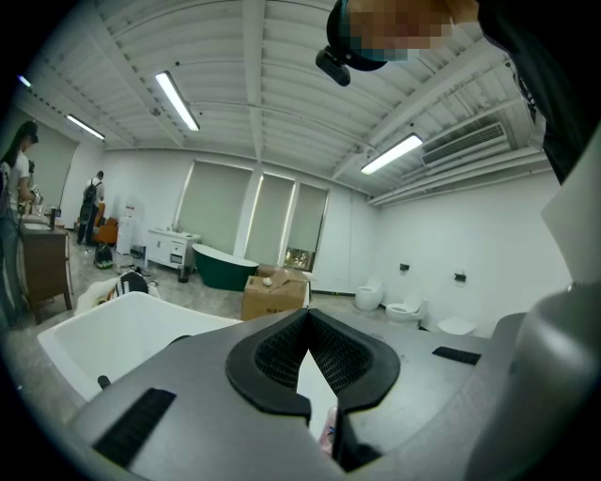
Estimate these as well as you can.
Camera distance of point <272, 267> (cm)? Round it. Roughly 240 cm.
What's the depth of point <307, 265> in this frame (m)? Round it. Roughly 3.18 m from the viewpoint.
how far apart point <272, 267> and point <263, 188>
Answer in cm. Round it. 170 cm
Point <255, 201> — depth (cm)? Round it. Looks like 286 cm.
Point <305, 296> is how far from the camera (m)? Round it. 1.64 m, roughly.
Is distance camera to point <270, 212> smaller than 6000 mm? Yes
